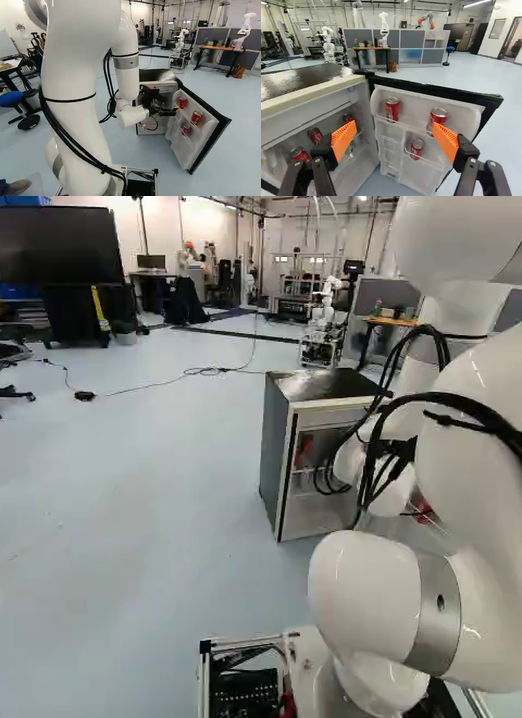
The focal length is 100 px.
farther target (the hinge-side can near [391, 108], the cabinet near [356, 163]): The cabinet
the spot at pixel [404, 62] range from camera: 369cm
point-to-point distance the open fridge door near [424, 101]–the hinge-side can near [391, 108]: 13cm
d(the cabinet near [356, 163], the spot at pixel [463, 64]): 532cm
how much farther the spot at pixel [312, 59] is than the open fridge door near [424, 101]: 440cm
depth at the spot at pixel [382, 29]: 243cm
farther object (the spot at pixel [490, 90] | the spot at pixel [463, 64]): The spot at pixel [463, 64]
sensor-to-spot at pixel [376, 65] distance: 349cm
